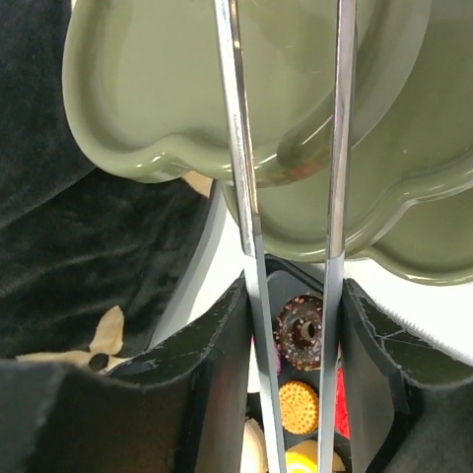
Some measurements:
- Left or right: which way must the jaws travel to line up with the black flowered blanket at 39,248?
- left
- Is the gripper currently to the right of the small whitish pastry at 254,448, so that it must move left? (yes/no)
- yes
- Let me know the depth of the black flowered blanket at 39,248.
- 39.5 centimetres
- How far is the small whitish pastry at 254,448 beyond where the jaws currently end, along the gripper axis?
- 1.7 centimetres
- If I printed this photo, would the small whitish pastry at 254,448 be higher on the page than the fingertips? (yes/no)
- no
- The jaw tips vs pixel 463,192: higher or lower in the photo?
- lower
